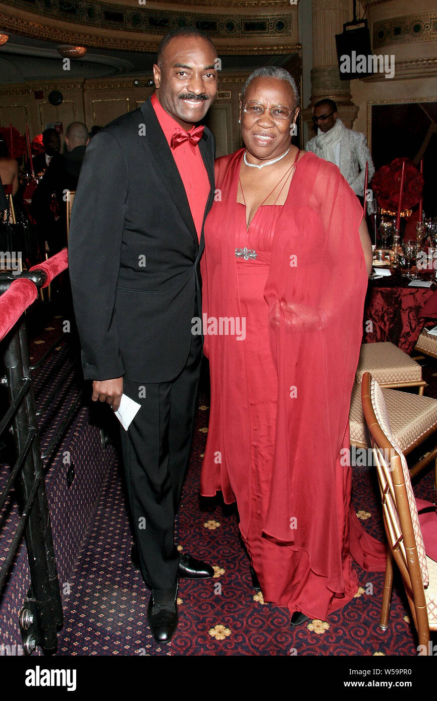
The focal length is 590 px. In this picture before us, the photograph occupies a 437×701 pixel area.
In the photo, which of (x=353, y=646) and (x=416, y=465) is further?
(x=416, y=465)

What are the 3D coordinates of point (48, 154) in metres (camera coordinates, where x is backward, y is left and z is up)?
(-7.75, 2.22, 2.56)

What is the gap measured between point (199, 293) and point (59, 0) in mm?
7587

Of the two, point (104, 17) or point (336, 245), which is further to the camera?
point (104, 17)

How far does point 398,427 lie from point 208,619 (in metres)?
1.07

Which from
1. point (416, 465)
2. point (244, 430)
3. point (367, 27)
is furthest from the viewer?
point (367, 27)

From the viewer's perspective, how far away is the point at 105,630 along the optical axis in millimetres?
1987

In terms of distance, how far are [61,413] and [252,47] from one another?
325 inches

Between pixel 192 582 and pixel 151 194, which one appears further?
pixel 192 582

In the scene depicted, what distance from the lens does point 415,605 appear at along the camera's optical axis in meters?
1.55

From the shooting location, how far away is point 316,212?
178 centimetres

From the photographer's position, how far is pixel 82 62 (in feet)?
33.9

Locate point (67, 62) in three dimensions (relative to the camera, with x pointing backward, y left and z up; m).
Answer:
(-10.17, 2.59, 4.94)

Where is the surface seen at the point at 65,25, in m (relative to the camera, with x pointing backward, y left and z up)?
(-7.92, 2.04, 4.33)

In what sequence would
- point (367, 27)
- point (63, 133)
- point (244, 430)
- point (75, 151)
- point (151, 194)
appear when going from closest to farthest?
point (151, 194), point (244, 430), point (75, 151), point (367, 27), point (63, 133)

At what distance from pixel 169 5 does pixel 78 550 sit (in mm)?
8678

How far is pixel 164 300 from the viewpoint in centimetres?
172

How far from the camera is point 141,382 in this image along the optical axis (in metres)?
1.78

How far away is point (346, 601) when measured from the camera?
2.08 m

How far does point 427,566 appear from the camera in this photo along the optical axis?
1.66 m

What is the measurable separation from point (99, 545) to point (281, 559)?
794 mm

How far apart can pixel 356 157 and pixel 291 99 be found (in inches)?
163

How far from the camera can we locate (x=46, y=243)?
228 inches
